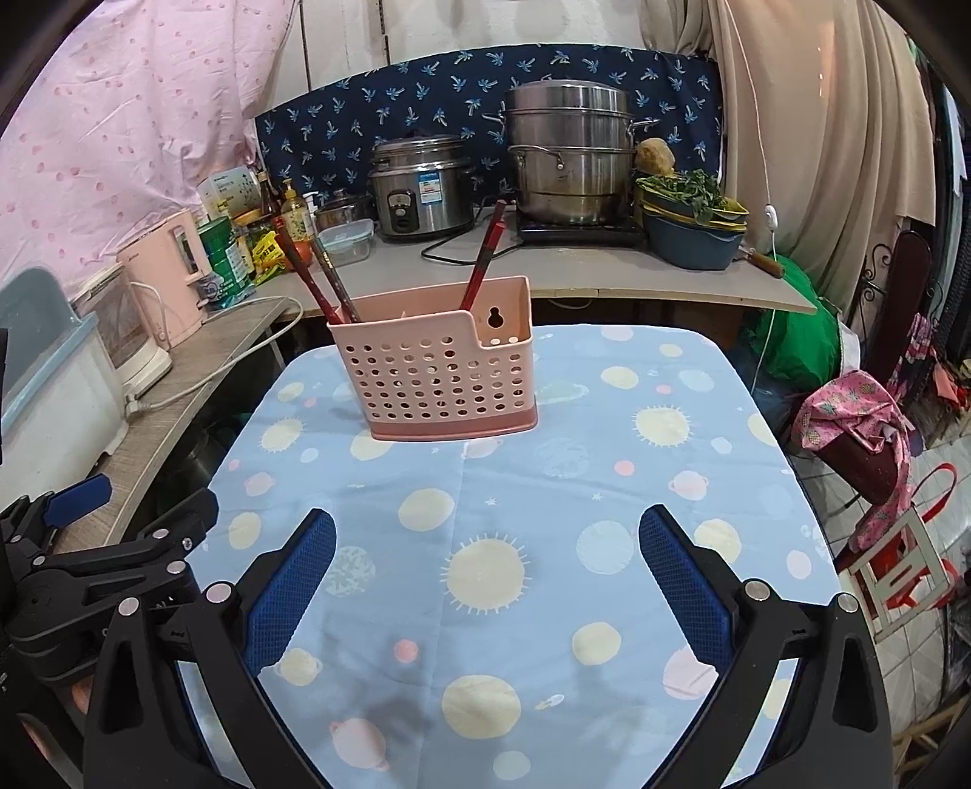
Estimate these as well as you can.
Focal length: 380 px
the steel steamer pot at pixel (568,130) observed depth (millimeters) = 566
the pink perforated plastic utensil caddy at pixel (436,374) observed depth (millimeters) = 342
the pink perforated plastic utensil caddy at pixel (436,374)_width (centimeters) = 17.8
